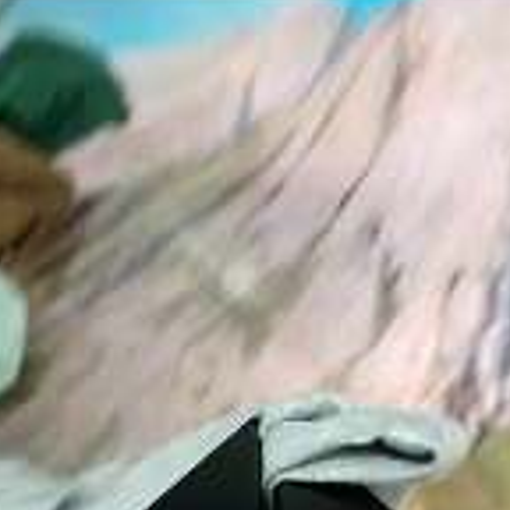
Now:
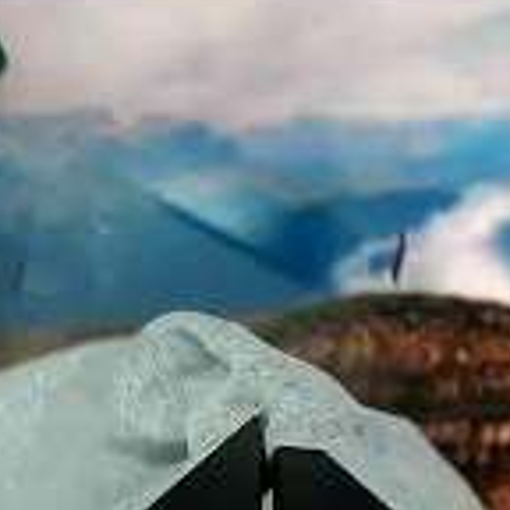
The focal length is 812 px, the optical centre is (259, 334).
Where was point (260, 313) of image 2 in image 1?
hidden
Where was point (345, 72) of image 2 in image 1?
[471, 205]
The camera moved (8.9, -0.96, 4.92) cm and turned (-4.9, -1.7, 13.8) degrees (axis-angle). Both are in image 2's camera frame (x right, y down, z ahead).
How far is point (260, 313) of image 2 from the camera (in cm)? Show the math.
In image 1: hidden, so can't triangulate
Estimated depth ≈ 54.9 cm
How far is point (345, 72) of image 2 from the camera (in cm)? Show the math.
In image 1: (471, 205)
Lens distortion: small
Without the rotation = (471, 205) rotated by (4.9, 1.7, -13.8) degrees = (455, 80)
Shift in x = 455 - 345 = 110 px
Pixels from centre = 455 - 259 = 196 px
Depth = (focal length * move right - pixels from centre * move ahead) / shift = (812 * 8.9 - 196 * 4.92) / 110 = (7226.8 - 964.32) / 110 = 6262.48 / 110 = 56.9 cm
